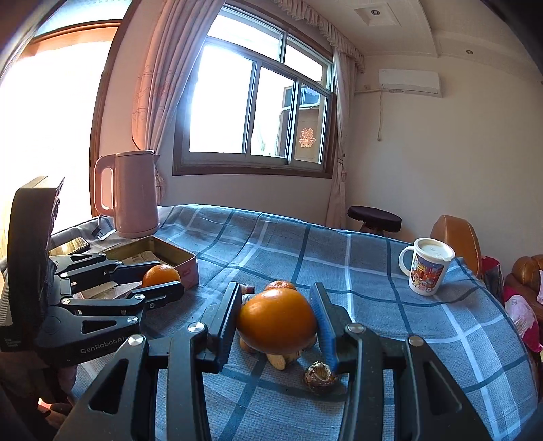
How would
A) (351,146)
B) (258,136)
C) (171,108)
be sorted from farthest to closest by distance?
(351,146) > (258,136) > (171,108)

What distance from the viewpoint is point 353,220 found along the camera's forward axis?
2438 mm

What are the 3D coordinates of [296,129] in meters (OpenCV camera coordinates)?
(0.221, -1.017, 1.848)

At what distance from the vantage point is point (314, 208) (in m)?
2.341

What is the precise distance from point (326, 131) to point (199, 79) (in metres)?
1.559

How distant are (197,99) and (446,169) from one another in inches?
97.63

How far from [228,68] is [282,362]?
5.844ft

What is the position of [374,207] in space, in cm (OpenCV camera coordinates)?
(118.5, -30.6, 225.0)

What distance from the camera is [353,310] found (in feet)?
0.958

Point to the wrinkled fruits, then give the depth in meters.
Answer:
(319, 373), 0.171 meters

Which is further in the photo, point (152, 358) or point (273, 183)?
point (273, 183)

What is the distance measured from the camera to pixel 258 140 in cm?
167.3

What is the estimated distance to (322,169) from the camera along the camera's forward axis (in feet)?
7.590

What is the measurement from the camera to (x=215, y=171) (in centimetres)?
137.8

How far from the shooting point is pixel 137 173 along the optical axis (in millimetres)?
437

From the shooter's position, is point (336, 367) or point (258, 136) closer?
point (336, 367)

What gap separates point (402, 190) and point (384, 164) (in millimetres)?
381

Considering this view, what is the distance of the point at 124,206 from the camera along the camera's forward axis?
441 mm
